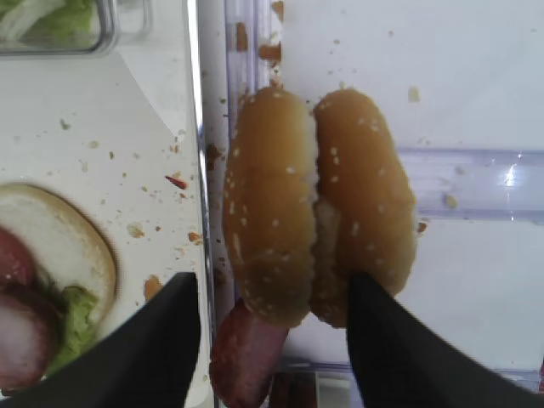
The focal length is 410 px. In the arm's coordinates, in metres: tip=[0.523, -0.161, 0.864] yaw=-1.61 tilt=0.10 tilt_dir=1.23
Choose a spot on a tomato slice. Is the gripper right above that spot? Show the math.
Tomato slice: at (18, 269)
Going straight down, the gripper lands at: (275, 296)
Error right in the picture ≈ -0.129 m
Error up in the picture ≈ -0.033 m, after correcting for the viewing angle (in raw pixels, the point is above the landing spot)
Picture right, in the arm's axes = (cos(yaw), sin(yaw)) = (cos(-1.61), sin(-1.61)) = (-0.039, -0.999)
Picture up, in the arm's axes = (-sin(yaw), cos(yaw)) = (0.999, -0.039)
Move = error right × picture right + error up × picture up = -0.129 × (-0.039, -0.999) + (-0.033) × (0.999, -0.039) = (-0.028, 0.130) m
Target = tip + move = (0.523, -0.161) + (-0.028, 0.130) = (0.495, -0.031) m
Length of the move = √((-0.028)² + 0.130²) = 0.133 m
Lined up (within 0.02 m)? 0.133 ≥ 0.02, so no
